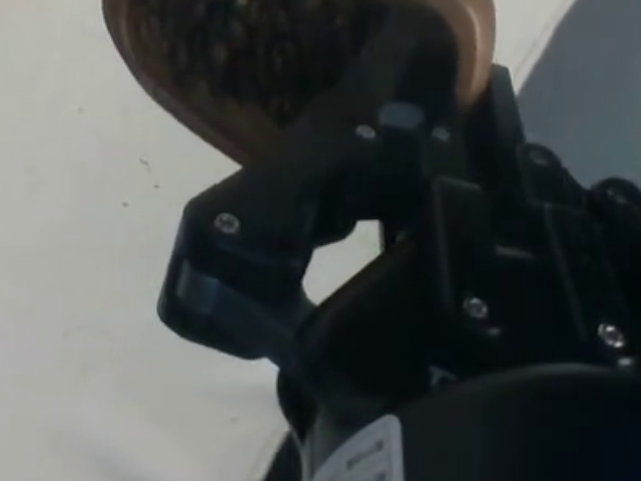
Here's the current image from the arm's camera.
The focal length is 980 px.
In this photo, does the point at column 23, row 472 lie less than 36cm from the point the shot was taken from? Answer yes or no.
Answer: No
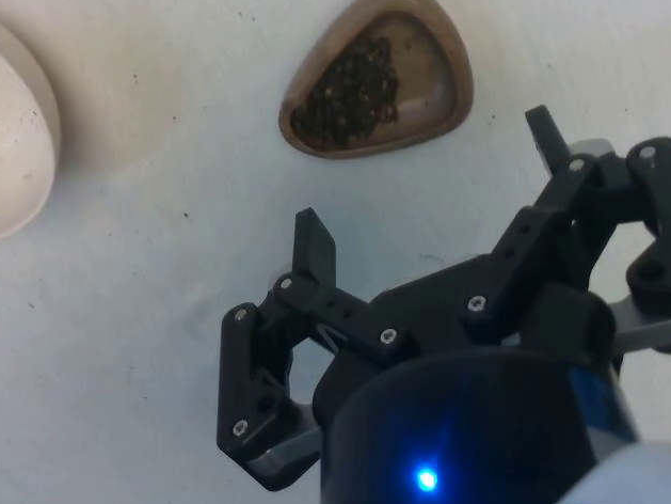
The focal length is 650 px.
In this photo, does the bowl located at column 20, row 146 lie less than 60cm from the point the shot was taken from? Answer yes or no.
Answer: Yes
